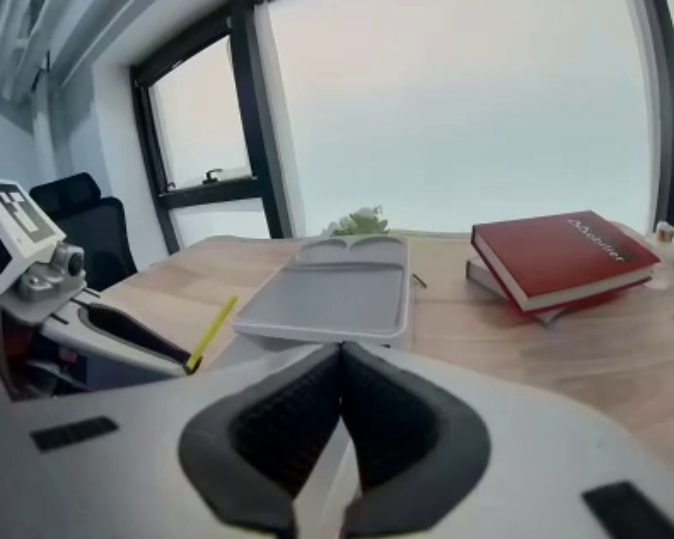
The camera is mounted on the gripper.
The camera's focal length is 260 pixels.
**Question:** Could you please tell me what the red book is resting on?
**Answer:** The red book is resting on top of another book on the wooden table.

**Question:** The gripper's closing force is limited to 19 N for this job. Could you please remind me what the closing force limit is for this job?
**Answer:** The gripper's closing force is limited to 19 N.

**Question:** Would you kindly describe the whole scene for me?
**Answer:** The view looks across a table towards large, dark-framed windows in a bright room. There are books and a grey tray on the table, with some greenery behind the tray. A second robot gripper is on the left holding something yellow, and a dark chair stands behind it.

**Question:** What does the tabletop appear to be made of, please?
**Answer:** The tabletop appears to be made of light-coloured wood.

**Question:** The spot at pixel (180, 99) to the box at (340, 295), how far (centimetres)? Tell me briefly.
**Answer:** About 146.4 cm.

